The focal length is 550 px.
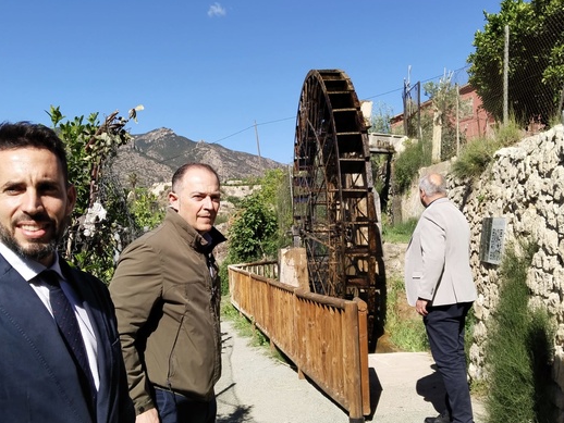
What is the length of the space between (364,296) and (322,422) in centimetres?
565

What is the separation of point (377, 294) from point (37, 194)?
9.79m

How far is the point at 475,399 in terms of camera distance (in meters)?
5.19

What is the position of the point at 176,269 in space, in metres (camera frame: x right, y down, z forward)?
(-0.46, 0.26, 2.43)

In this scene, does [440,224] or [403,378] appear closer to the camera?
[440,224]

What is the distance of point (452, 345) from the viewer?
14.2 feet

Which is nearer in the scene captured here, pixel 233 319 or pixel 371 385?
pixel 371 385

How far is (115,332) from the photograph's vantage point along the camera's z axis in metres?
1.63

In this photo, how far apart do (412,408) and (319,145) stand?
27.6 ft

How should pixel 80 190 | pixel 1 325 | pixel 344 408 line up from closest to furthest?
pixel 1 325 → pixel 80 190 → pixel 344 408

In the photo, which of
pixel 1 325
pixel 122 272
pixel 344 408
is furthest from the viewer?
pixel 344 408

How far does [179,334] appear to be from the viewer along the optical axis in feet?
7.83

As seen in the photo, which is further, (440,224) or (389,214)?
(389,214)

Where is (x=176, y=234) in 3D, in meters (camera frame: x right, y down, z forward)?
(-0.48, 0.11, 2.51)

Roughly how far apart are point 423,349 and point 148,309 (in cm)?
649

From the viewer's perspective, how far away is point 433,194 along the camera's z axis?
4.59m

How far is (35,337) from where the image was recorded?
1.21m

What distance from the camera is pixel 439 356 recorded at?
435 centimetres

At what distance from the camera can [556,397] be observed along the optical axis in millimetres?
4053

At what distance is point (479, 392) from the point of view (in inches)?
209

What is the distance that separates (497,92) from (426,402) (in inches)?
269

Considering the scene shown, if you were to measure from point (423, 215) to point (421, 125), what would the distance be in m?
12.2

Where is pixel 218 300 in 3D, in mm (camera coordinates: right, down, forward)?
(-314, 440, 2704)
